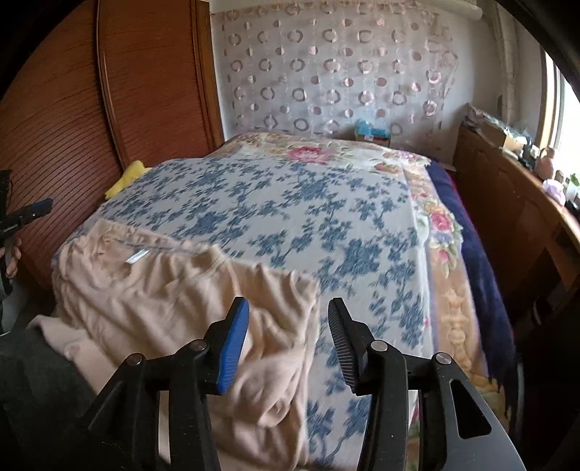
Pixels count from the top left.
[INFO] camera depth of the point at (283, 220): 356mm.
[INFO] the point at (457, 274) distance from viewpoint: 553mm.
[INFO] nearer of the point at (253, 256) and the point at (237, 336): The point at (237, 336).
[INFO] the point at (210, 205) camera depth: 404mm.
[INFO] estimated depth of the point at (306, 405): 162mm.
